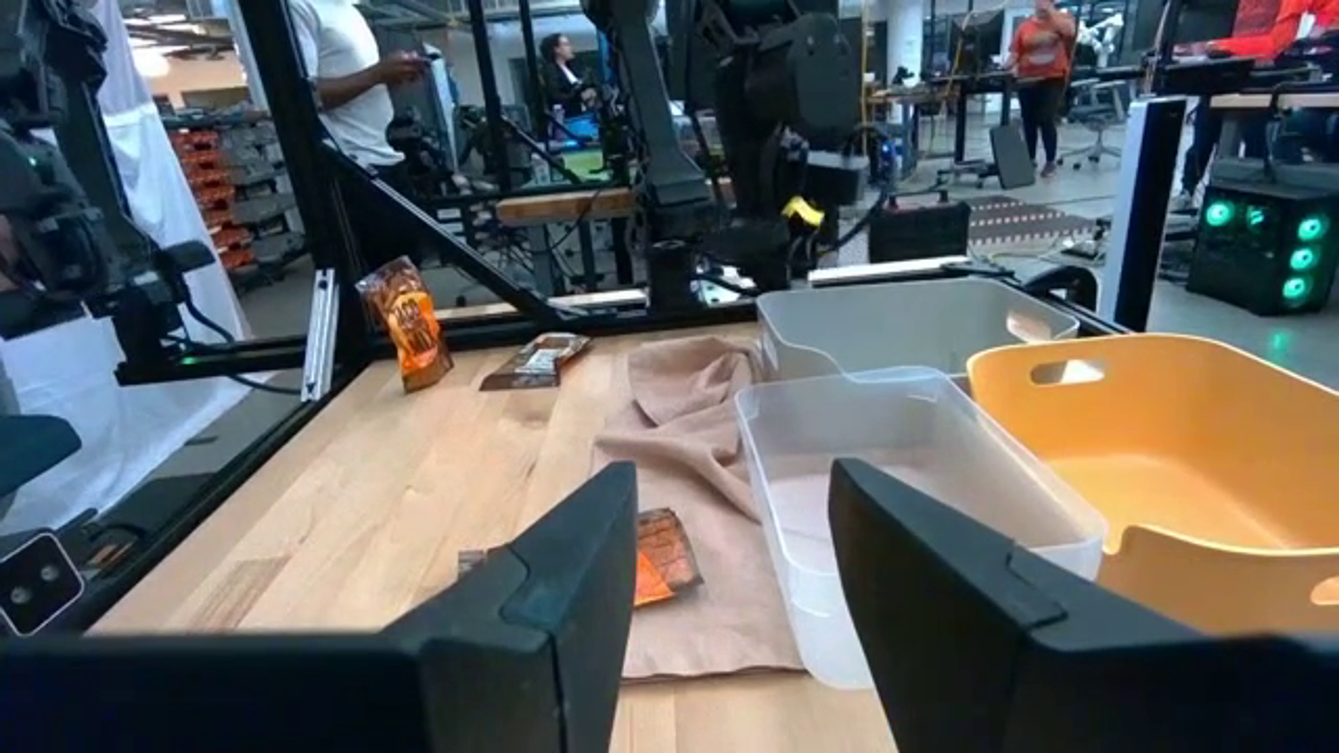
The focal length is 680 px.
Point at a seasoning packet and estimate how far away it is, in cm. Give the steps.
Position in the image: (392, 289)
Endpoints: (381, 265), (435, 381)
Size in the image = sqrt((435 - 381)^2 + (381 - 265)^2) = 128 px
Physical size ≈ 12.2 cm
Depth = focal length * physical size / size in the image = 680 * 12.2 / 128 = 64.8 cm
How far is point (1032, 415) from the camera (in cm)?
41.9
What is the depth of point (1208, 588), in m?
0.243
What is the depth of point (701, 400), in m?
0.517
